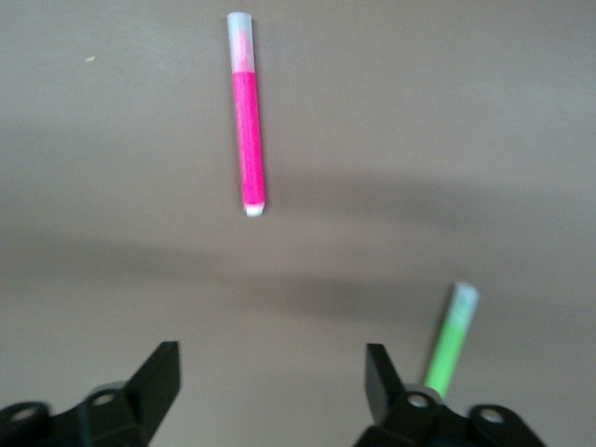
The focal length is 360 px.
**Question:** Which way should I push the green pen located at column 464, row 298 to get it closer to the magenta pen located at column 238, row 20: left or right, from the camera's view?
**Answer:** left

**Question:** Turned a quarter turn clockwise, would the green pen located at column 464, row 298 sit above the magenta pen located at column 238, row 20 in the picture?
**Answer:** no

**Question:** Rotate this image 180 degrees: would the magenta pen located at column 238, row 20 then appear higher than the green pen located at column 464, row 298?
**Answer:** no

